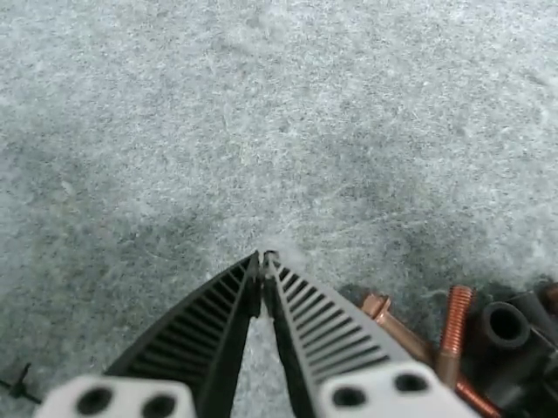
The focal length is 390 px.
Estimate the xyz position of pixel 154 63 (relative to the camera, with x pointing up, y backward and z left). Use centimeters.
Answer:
(8.8, -23.8, 7.5)

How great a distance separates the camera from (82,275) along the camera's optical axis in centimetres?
18.3

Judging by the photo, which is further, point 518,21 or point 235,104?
point 518,21

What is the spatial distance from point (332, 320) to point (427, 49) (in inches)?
8.60

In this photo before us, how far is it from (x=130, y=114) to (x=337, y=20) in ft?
0.479

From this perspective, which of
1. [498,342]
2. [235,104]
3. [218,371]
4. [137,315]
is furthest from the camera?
[235,104]

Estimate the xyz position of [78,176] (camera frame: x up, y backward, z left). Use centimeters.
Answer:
(1.7, -20.4, 10.3)

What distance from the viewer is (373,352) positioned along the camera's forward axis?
0.272ft

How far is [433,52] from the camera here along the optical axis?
0.250m

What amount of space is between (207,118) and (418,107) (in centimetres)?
12.2

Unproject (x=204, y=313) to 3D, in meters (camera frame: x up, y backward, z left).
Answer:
(-0.026, -0.099, 0.019)

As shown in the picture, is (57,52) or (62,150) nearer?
(62,150)

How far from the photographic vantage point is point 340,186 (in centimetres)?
20.6

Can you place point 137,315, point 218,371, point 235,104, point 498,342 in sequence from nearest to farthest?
point 218,371 < point 498,342 < point 137,315 < point 235,104

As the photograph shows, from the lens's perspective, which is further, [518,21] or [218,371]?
[518,21]

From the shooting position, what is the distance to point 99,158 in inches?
8.23

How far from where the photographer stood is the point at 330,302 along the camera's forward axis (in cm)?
10.1

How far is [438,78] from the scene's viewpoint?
0.790ft

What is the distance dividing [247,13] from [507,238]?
0.676 feet

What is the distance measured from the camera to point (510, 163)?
0.216 m

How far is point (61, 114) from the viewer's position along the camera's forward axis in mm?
220

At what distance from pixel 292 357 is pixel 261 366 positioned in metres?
0.088

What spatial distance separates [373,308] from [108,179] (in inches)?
5.72
